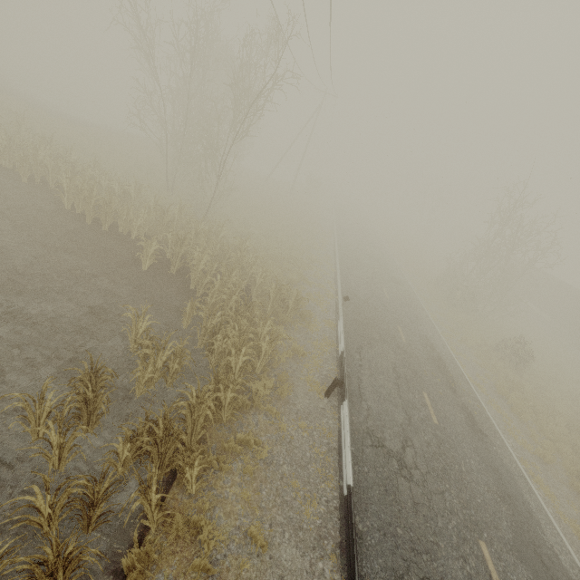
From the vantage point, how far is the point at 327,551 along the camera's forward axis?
594cm

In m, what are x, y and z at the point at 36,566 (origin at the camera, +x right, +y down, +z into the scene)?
(-3.18, 3.47, 3.64)

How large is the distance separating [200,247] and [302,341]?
5668 millimetres

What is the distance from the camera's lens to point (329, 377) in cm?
1056

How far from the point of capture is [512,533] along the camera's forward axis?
7.93 m

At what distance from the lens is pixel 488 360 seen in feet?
61.1

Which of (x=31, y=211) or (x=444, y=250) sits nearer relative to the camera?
(x=31, y=211)

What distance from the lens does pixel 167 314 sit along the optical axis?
399 inches

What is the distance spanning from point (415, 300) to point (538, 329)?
2075 centimetres

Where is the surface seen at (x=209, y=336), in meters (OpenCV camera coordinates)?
(-2.42, 1.41, 8.73)

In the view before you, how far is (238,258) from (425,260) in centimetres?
3308

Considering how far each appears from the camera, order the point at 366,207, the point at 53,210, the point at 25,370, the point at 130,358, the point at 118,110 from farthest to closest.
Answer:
the point at 366,207
the point at 118,110
the point at 53,210
the point at 130,358
the point at 25,370

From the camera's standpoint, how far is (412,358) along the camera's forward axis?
45.6 ft

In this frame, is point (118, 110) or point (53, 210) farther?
point (118, 110)

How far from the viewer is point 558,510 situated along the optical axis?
970 centimetres

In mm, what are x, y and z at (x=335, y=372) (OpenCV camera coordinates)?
(1719, 3114, 10891)

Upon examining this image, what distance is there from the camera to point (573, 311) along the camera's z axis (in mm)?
31750

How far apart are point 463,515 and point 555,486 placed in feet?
20.8

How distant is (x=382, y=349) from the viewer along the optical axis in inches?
531

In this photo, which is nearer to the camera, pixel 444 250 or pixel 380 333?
pixel 380 333

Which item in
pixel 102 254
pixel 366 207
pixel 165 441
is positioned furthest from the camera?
pixel 366 207
